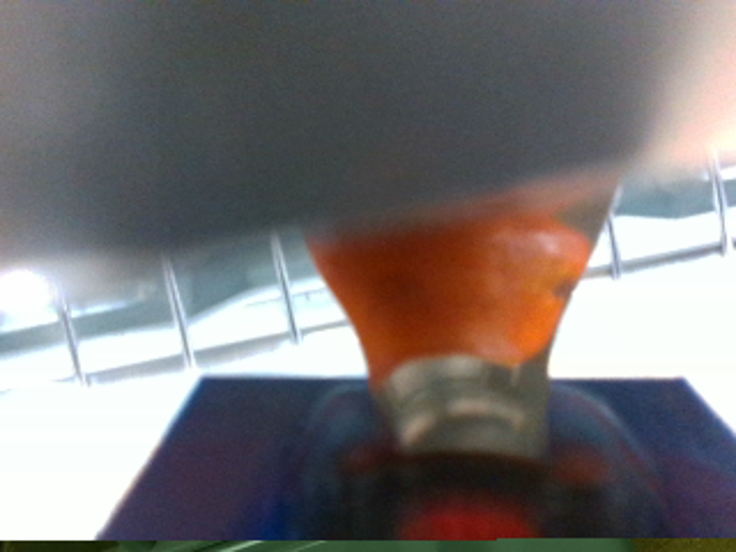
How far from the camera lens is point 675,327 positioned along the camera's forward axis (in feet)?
0.83

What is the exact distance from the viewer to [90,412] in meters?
0.25

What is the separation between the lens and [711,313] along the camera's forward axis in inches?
9.96

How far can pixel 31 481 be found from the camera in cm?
25.7

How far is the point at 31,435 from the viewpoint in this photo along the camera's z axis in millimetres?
254

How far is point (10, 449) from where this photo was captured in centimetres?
25.5

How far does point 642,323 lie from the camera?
25.3 centimetres

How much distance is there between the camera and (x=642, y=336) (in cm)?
25.4

